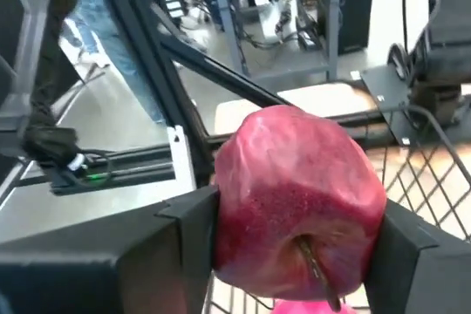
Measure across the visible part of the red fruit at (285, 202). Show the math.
Real span ≈ 4.8 cm
Edge pixels: (220, 202), (385, 202)
Span in the image = 385 − 220 = 165 px
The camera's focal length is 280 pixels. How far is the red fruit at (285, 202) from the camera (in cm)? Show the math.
Depth = focal length × real span / span in the image = 280 × 4.8 / 165 = 8.1 cm
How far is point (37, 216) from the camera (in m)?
1.74
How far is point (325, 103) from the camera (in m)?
0.53
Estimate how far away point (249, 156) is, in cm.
8.3
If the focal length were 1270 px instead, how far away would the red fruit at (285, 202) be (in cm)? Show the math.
Depth = focal length × real span / span in the image = 1270 × 4.8 / 165 = 36.9 cm
